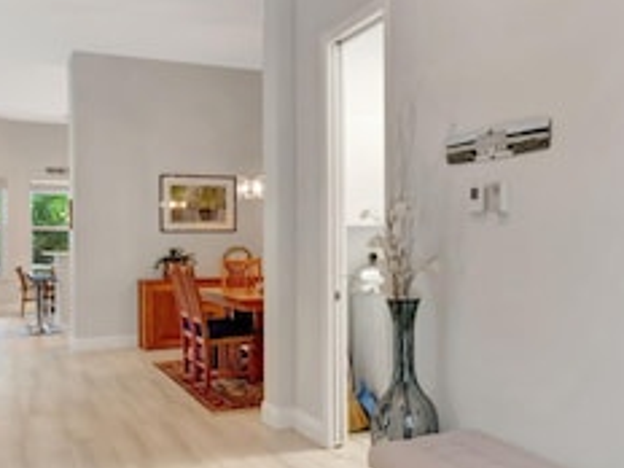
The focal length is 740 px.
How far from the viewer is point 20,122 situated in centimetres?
1329

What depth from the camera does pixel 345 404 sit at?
4324mm

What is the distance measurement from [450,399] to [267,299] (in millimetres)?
1984

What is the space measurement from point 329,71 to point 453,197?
157 centimetres

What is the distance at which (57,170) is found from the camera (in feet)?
44.1

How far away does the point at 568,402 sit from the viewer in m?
2.36

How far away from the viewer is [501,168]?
2.73 meters

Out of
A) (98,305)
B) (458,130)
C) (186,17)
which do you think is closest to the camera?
(458,130)

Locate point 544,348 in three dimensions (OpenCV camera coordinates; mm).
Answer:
(829, 407, 2492)

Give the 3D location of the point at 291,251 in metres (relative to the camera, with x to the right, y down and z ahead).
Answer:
(-0.08, 0.11, 4.85)

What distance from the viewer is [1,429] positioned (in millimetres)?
5294

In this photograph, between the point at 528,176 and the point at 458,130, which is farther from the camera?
the point at 458,130

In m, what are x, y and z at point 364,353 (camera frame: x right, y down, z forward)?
(0.36, 0.75, 4.64)

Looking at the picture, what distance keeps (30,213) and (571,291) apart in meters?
12.2

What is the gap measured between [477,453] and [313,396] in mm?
2049

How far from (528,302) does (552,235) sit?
287 mm

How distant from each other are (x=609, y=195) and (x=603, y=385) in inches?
24.1

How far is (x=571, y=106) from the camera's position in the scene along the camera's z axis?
234 cm

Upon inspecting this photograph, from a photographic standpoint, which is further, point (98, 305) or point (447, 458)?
point (98, 305)

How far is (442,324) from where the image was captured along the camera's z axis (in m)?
3.21

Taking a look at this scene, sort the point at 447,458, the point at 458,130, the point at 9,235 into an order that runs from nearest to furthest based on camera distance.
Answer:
the point at 447,458, the point at 458,130, the point at 9,235

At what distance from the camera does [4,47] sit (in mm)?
8674

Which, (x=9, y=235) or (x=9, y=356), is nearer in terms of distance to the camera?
(x=9, y=356)
